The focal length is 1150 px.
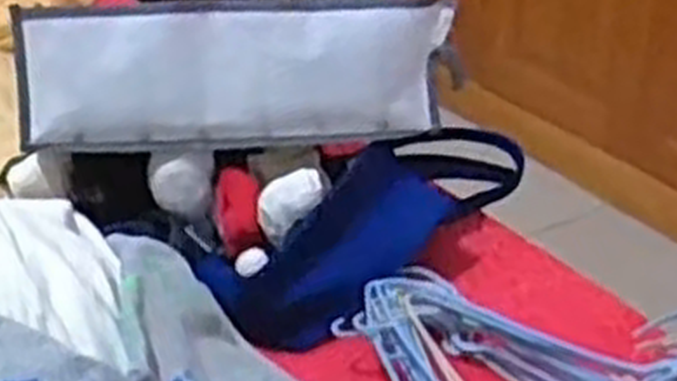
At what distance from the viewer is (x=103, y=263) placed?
2.161 feet

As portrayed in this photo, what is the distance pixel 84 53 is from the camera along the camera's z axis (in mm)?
944

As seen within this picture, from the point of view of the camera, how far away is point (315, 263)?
3.174 feet

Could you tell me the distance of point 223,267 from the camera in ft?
3.134

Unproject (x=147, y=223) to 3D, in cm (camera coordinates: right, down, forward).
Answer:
(-16.7, 2.9, 99.8)

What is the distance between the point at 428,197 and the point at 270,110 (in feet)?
0.576

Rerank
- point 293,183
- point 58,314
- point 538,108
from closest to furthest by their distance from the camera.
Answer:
1. point 58,314
2. point 293,183
3. point 538,108

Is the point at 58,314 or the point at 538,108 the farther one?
the point at 538,108

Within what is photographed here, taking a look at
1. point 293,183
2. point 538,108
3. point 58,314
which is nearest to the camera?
point 58,314

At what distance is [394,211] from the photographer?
1016mm

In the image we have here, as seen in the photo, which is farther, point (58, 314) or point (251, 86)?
point (251, 86)

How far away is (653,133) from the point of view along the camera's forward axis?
2078 mm

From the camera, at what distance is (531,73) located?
7.454ft

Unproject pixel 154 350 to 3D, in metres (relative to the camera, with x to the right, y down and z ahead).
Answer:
(-0.097, 0.084, 0.601)

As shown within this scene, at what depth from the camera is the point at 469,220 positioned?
1.087 metres

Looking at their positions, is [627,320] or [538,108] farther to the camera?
[538,108]

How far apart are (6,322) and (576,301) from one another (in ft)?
1.840

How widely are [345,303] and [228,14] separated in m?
0.255

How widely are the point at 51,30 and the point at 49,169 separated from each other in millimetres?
138

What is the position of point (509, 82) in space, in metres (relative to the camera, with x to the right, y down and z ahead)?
(0.338, -0.213, 2.323)

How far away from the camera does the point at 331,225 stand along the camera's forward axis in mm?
967

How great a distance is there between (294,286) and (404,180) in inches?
5.75
